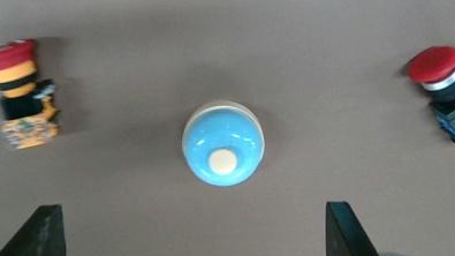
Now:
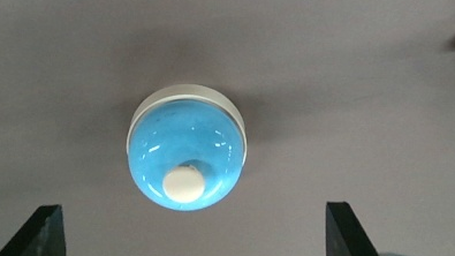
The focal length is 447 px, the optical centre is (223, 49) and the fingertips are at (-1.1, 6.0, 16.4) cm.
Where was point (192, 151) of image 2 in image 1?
[228, 141]
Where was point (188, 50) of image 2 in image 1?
[224, 78]
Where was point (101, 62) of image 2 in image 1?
[167, 86]
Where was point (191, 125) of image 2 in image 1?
[227, 124]
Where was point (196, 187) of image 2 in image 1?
[231, 163]
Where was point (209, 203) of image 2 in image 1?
[238, 180]
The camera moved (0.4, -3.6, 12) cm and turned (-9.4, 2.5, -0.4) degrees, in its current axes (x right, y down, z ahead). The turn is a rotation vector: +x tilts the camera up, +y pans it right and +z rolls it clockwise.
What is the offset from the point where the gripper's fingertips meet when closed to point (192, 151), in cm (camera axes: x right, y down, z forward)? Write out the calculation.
Same point in image 1: (228, 141)
Lens distortion: small
Without the rotation = (228, 141) rotated by (9.4, -2.5, 0.4) degrees = (208, 66)
Disparity in y = 66 - 151 = -85 px
Pixels from centre = 66 - 49 = 17 px
Depth = (focal length · move down - pixels from centre · move ahead) / disparity = (447 · (-3.6) - 17 · 12) / (-85) = (-1609.2 - 204) / (-85) = -1813.2 / (-85) = 21.3 cm
Right of the camera = (x - centre x) · depth / focal length = (192 - 223) · 21.3 / 447 = -1.5 cm
Down from the camera = (y - centre y) · depth / focal length = (151 - 49) · 21.3 / 447 = 4.9 cm
From the fingertips = (right, down, depth) - fingertips = (-1.5, 4.9, 21.3) - (-1.1, 6.0, 16.4) = (-0.4, -1.1, 4.9) cm
If I closed now, would that point be between the fingertips? no
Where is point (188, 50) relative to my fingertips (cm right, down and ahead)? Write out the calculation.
Same point in image 1: (224, 78)
Lens distortion: small
Without the rotation = (224, 78) rotated by (9.4, -2.5, 0.4) degrees = (204, 4)
Disparity in y = 4 - 50 = -46 px
Pixels from centre = 4 - 49 = -45 px
Depth = (focal length · move down - pixels from centre · move ahead) / disparity = (447 · (-3.6) - (-45) · 12) / (-46) = (-1609.2 - (-540)) / (-46) = -1069.2 / (-46) = 23.2 cm
Right of the camera = (x - centre x) · depth / focal length = (188 - 223) · 23.2 / 447 = -1.8 cm
Down from the camera = (y - centre y) · depth / focal length = (50 - 49) · 23.2 / 447 = 0.1 cm
From the fingertips = (right, down, depth) - fingertips = (-1.8, 0.1, 23.2) - (-1.1, 6.0, 16.4) = (-0.7, -5.9, 6.8) cm
If I closed now, would that point be between the fingertips? no
